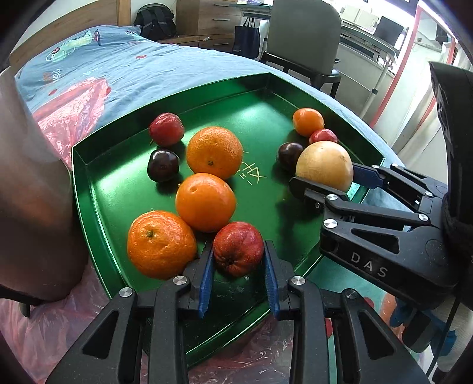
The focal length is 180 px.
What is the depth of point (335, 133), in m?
0.22
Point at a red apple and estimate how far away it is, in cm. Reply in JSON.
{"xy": [238, 249], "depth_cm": 9.9}
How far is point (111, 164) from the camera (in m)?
0.16
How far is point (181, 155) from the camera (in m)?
0.17
